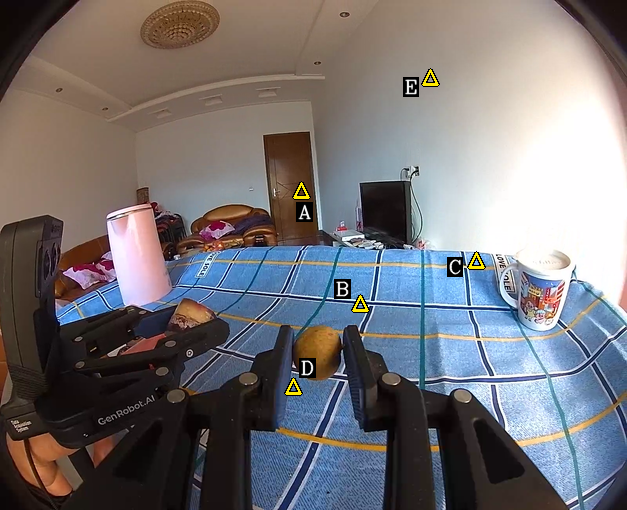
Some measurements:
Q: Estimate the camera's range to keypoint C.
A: around 35.3 cm
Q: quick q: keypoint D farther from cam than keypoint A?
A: no
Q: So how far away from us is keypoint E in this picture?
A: around 103.7 cm
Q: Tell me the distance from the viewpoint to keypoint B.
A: around 36.3 cm
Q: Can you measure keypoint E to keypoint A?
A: around 351.1 cm
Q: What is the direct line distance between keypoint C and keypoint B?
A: around 22.4 cm
